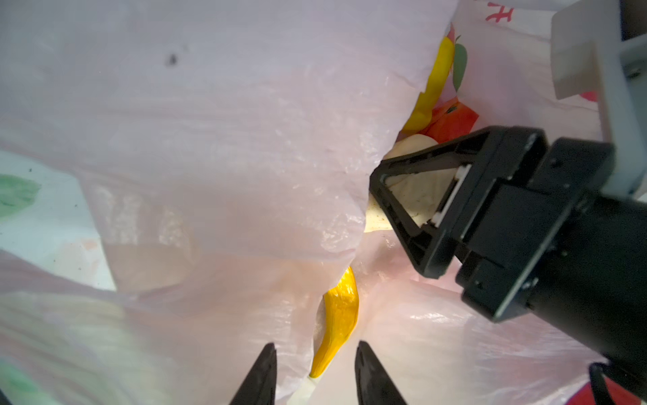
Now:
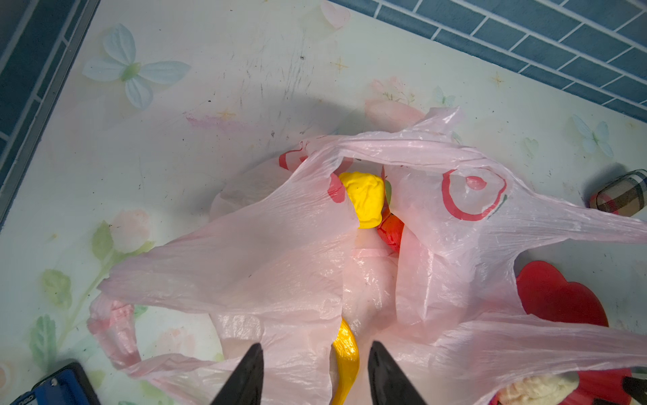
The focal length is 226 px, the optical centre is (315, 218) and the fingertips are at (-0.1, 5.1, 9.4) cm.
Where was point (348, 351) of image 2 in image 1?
[343, 292]
